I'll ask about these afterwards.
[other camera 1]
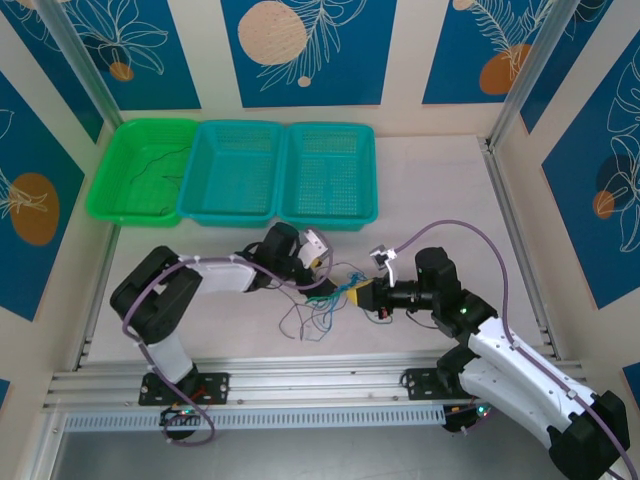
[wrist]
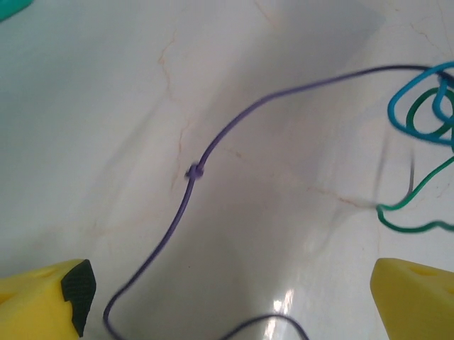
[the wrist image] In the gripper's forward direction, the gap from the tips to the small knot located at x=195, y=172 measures 6.5 centimetres.
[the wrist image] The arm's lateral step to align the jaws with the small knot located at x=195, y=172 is 1.9 centimetres left.
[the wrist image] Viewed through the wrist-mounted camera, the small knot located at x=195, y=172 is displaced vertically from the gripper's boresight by 0.6 centimetres up.
